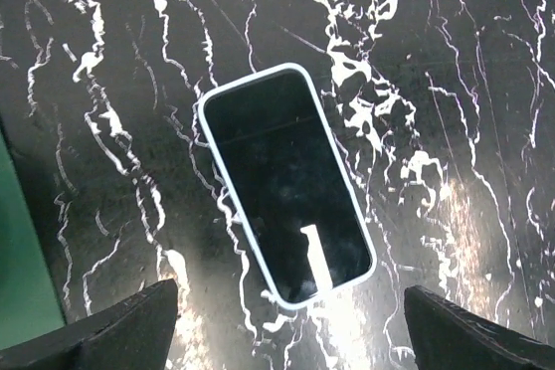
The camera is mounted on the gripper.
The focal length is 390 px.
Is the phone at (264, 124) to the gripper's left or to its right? Left
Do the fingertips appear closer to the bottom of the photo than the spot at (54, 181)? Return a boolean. True
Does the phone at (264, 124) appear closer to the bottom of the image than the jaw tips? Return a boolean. False
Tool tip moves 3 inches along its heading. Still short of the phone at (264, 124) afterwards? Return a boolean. True
